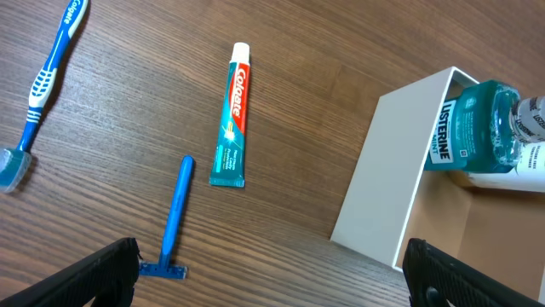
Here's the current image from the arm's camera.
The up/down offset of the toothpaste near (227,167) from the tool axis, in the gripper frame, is 2.3 inches down.
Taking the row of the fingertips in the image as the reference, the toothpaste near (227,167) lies above it.
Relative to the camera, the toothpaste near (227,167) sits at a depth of 10.6 inches.
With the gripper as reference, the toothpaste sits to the left.
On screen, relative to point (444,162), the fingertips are lower.
